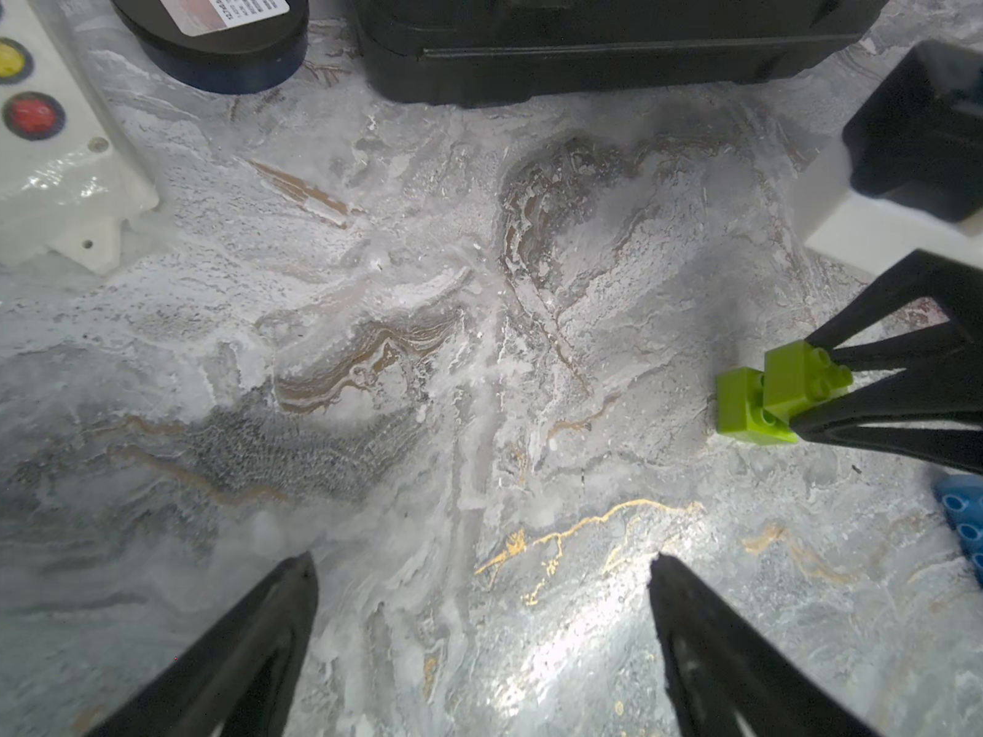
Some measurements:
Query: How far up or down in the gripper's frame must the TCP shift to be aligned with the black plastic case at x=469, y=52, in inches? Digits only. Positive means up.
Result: 4.6
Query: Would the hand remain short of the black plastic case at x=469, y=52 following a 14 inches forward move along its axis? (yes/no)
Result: No.
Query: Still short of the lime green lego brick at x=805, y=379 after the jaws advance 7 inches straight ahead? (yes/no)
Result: No.
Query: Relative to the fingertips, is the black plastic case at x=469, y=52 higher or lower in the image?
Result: Higher.
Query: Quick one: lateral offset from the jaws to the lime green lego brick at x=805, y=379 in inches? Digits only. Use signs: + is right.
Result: 6.0
